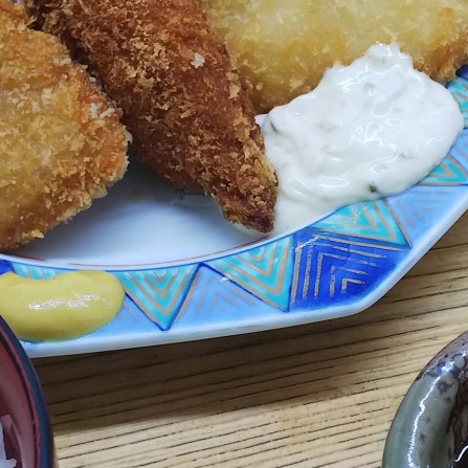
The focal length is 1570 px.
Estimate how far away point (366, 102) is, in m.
0.427
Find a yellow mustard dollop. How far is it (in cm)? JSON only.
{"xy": [56, 303], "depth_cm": 37.3}
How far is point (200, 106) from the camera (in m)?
0.417
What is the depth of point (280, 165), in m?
0.424
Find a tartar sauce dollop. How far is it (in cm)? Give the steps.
Location: (358, 135)
Opposite edges: (279, 182), (442, 86)
Size in pixels = √((442 - 279)² + (182 - 86)²) = 189 px
True size ≈ 5.1 cm
Depth = focal length · true size / size in pixels = 1570 · 5.1 / 189 = 42.4 cm
